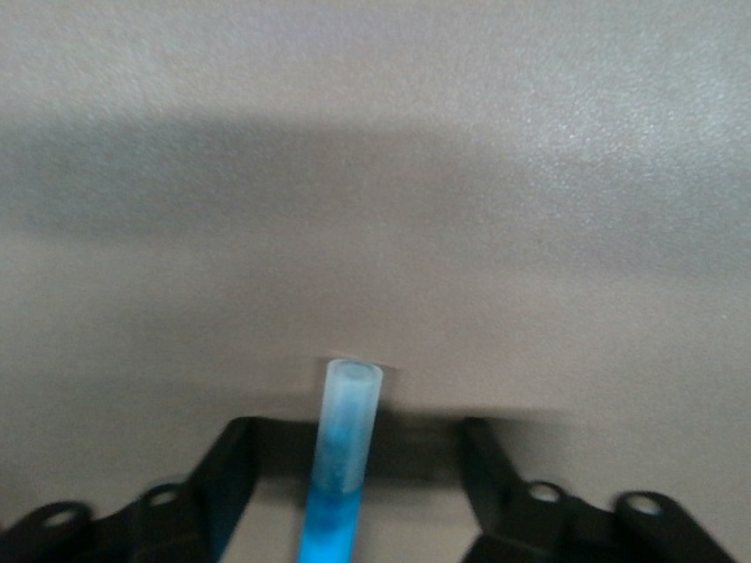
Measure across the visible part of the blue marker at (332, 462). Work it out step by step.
True size ~ 1.5 cm
Edges: (314, 459), (365, 468)
Size in the image = sqrt((365 - 314)**2 + (468 - 459)**2) = 52 px
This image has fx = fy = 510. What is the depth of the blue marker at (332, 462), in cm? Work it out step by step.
Depth = focal length * true size / size in the image = 510 * 1.5 / 52 = 14.7 cm
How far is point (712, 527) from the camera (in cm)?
15.1
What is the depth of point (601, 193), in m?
0.132
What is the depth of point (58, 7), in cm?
12.7
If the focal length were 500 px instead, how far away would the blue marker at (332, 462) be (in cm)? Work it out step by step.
Depth = focal length * true size / size in the image = 500 * 1.5 / 52 = 14.4 cm
